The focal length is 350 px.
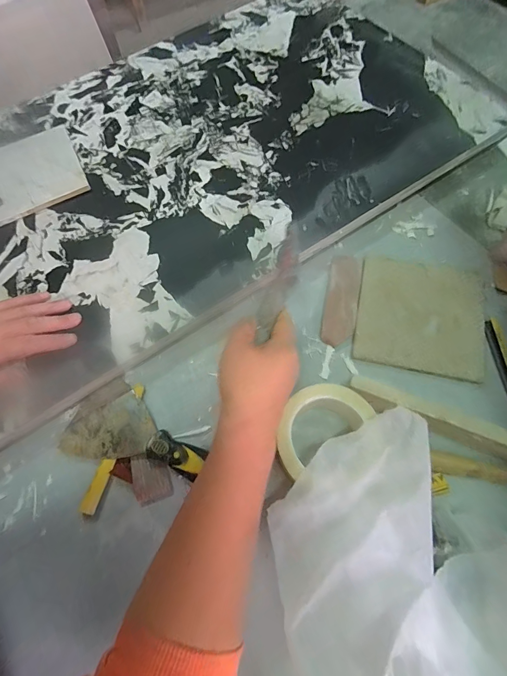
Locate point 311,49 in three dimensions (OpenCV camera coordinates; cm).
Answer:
(10.2, -50.9, 61.3)

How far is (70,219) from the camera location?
0.492 metres

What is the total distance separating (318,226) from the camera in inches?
18.19

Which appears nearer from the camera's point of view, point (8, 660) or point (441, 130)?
point (8, 660)

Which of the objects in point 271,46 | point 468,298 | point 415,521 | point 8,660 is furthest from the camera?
point 271,46

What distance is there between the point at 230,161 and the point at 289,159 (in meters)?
0.087

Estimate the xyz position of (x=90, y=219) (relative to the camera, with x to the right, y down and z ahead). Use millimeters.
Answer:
(-231, -167, 491)

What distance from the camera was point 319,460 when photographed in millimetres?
319

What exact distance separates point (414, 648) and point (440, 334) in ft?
0.997

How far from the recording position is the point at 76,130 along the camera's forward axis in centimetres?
56.5

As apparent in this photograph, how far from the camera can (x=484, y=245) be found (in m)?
0.473

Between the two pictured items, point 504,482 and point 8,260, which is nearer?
point 504,482

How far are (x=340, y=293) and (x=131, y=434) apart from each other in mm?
306

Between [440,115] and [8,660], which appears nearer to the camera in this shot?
[8,660]

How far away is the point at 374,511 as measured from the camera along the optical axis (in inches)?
11.75

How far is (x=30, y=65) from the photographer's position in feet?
3.861

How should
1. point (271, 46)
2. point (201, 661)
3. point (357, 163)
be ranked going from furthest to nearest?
point (271, 46), point (357, 163), point (201, 661)

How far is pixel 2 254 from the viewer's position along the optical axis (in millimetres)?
472

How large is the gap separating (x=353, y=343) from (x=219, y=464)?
0.768ft

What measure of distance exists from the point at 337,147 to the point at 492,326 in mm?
328

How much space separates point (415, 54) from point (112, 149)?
533mm

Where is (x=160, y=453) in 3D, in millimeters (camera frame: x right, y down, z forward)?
(-101, 125, 377)

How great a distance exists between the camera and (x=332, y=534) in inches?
11.78
